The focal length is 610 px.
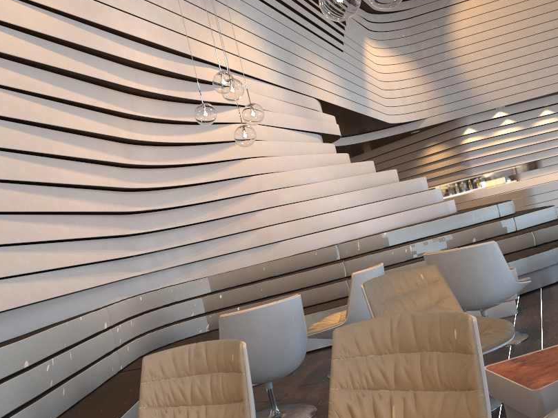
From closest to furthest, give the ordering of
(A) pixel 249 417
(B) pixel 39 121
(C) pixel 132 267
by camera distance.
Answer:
(A) pixel 249 417
(B) pixel 39 121
(C) pixel 132 267

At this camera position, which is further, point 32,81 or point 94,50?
point 94,50

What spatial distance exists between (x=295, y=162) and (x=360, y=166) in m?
1.10

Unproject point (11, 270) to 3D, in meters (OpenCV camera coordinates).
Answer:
(-1.51, 0.34, 3.34)

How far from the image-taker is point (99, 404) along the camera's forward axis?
3646 millimetres

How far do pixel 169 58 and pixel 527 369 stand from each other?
388 cm

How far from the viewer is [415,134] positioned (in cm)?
1453

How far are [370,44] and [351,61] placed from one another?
2.06 meters

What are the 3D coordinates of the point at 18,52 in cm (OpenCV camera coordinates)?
(-155, -93, 361)

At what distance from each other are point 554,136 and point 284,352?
40.3 feet

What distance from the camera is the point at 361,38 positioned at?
40.2 feet

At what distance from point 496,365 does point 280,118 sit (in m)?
4.87

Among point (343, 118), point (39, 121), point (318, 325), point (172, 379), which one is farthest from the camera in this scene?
point (343, 118)

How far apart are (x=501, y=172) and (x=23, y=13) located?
41.8 ft

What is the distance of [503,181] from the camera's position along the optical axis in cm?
1451

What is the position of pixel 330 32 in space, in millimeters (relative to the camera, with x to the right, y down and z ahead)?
(816, -2850, 10154)

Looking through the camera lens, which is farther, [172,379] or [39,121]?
[39,121]

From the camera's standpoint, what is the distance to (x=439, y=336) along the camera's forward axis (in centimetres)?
203

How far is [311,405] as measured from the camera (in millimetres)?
3930

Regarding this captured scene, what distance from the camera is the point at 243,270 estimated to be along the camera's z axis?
20.1 feet

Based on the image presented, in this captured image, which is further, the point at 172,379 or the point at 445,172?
the point at 445,172

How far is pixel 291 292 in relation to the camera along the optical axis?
6.19 m

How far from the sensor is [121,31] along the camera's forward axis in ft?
15.0
